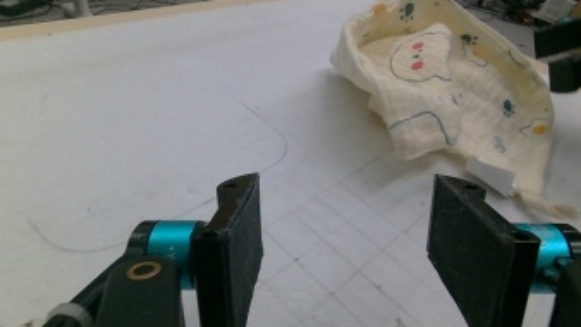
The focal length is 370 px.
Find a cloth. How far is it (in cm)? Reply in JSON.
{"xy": [459, 83], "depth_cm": 29.5}
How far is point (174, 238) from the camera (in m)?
0.076
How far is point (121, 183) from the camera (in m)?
0.197
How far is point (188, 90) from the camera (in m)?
0.272
